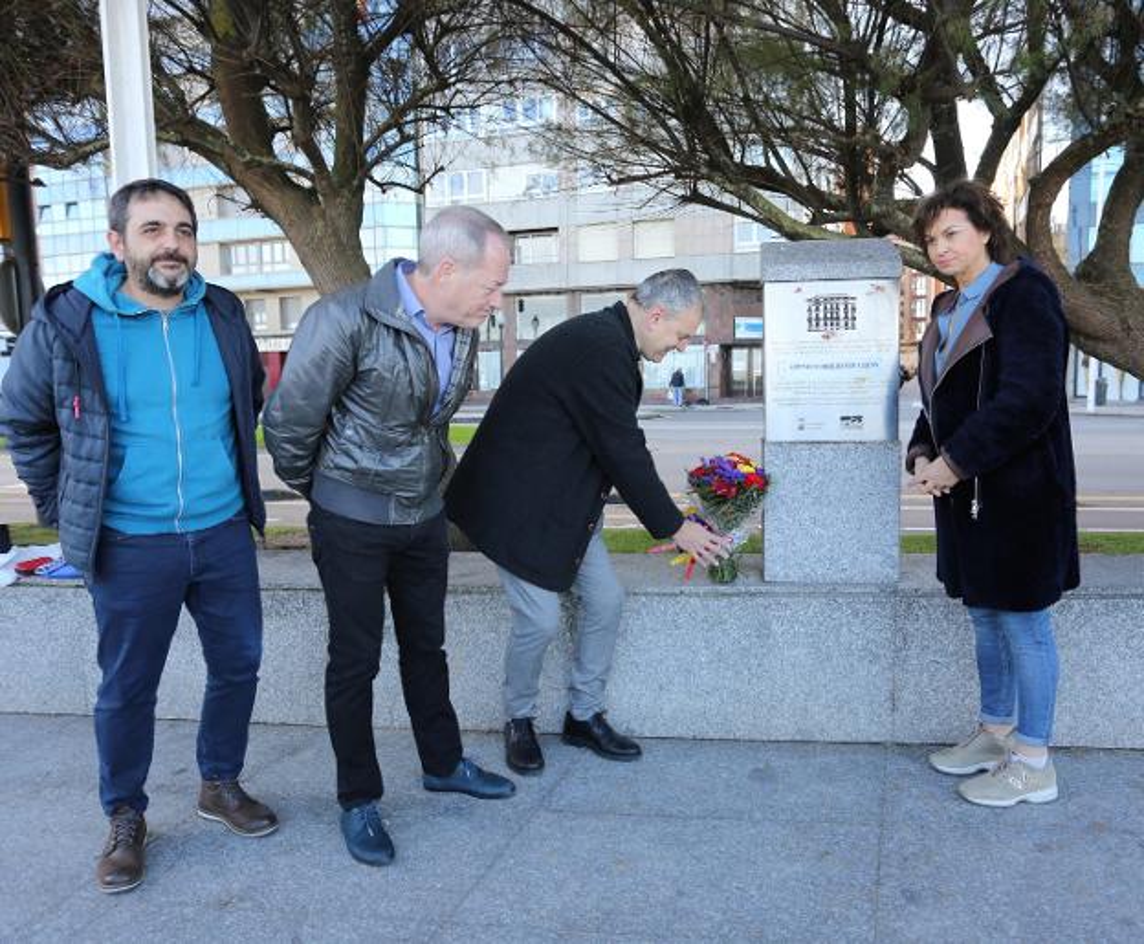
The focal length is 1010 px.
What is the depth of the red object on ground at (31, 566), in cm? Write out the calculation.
Opposite edges: (14, 569), (52, 560)
Real size ≈ 18.2 cm
Size in the image = √((52 − 14)² + (569 − 560)²) = 39 px
Distance = focal length × real size ÷ size in the image = 1010 × 18.2 ÷ 39 = 471.3 cm
